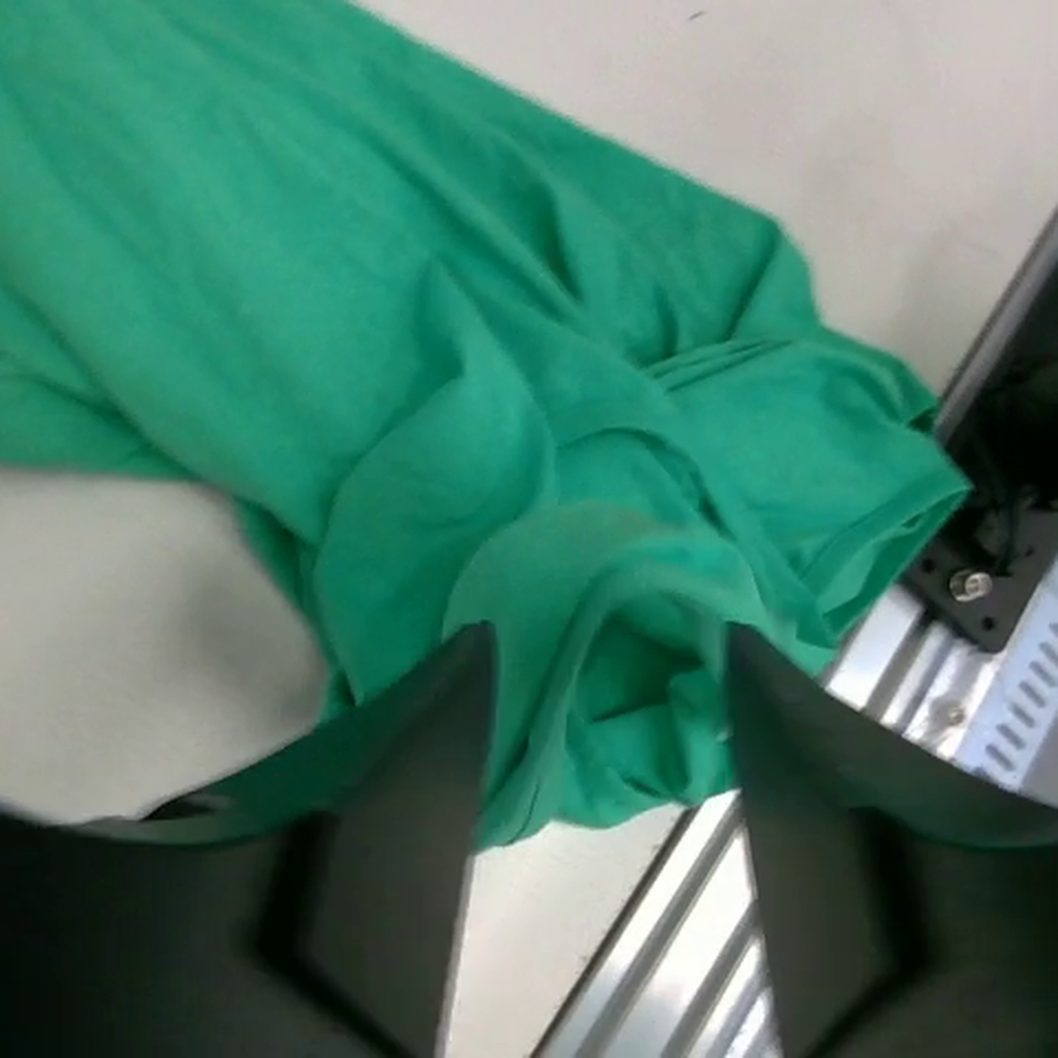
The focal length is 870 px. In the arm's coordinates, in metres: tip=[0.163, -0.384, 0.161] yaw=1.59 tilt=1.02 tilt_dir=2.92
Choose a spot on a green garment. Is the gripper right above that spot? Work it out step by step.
Green garment: at (494, 373)
Going straight down, the gripper lands at: (454, 631)
Gap right in the image ≈ 0.002 m
Gap up in the image ≈ 0.076 m
Image right, in the arm's axes = (cos(yaw), sin(yaw)) = (cos(1.59), sin(1.59)) = (-0.019, 1.000)
Image up, in the arm's axes = (-sin(yaw), cos(yaw)) = (-1.000, -0.019)
Move = gap right · image right + gap up · image up = 0.002 · (-0.019, 1.000) + 0.076 · (-1.000, -0.019) = (-0.076, 0.001) m
New position = tip + move = (0.163, -0.384) + (-0.076, 0.001) = (0.087, -0.383) m
Length of the move = √((-0.076)² + 0.001²) = 0.076 m
Lined up (within 0.02 m)? 0.076 ≥ 0.02, so no
